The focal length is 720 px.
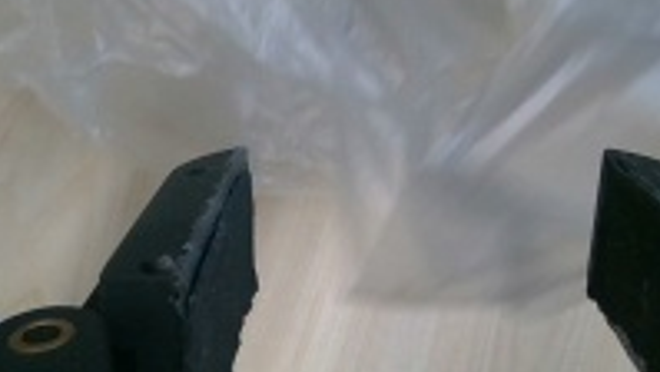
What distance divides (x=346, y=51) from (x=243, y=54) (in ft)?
0.098

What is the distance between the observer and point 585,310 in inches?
10.61

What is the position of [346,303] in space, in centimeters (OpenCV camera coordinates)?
(0.6, 4.1, 25.2)

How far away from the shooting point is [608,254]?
0.318 ft

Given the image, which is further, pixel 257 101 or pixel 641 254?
pixel 257 101

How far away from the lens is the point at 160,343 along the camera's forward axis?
73mm

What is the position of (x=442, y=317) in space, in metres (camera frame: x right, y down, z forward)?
(0.041, 0.047, 0.258)

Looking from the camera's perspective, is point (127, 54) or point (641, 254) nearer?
point (641, 254)

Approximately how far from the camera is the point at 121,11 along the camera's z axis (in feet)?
0.633

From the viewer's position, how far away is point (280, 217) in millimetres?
252

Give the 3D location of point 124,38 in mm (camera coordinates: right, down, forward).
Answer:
(-56, -40, 197)

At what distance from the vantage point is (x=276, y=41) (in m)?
0.198

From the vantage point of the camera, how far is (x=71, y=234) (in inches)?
9.38

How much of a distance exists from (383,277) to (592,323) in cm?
8.3

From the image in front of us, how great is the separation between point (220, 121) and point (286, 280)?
0.066 m

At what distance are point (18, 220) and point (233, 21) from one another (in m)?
0.102

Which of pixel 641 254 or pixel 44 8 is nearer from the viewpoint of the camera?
pixel 641 254

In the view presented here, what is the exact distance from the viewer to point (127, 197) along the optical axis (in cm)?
24.4

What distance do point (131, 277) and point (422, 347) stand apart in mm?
196

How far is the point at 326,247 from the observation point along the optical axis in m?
0.254

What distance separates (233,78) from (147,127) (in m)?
0.033
